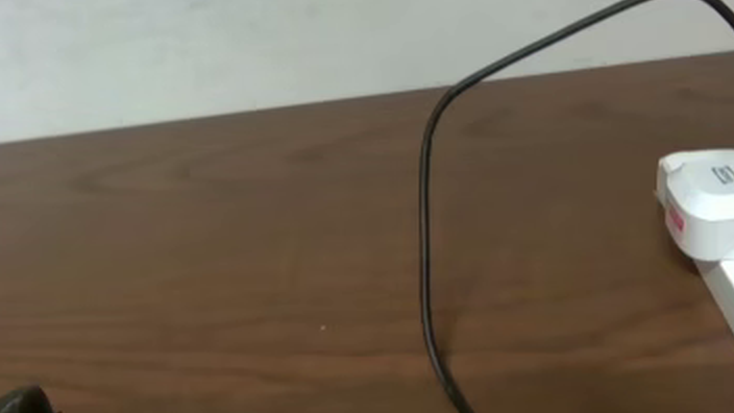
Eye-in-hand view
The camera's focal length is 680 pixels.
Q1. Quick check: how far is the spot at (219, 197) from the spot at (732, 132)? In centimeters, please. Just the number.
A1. 37.8

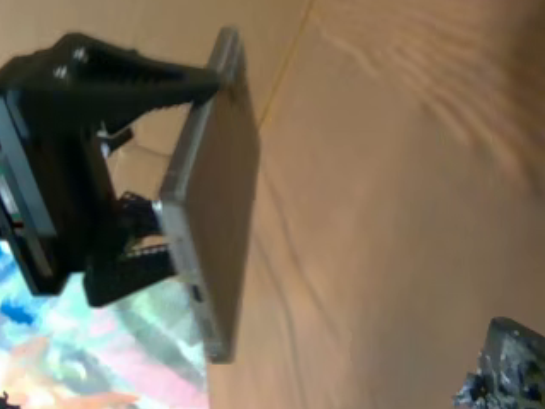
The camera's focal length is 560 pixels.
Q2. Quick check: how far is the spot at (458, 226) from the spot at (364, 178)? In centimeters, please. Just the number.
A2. 13.4

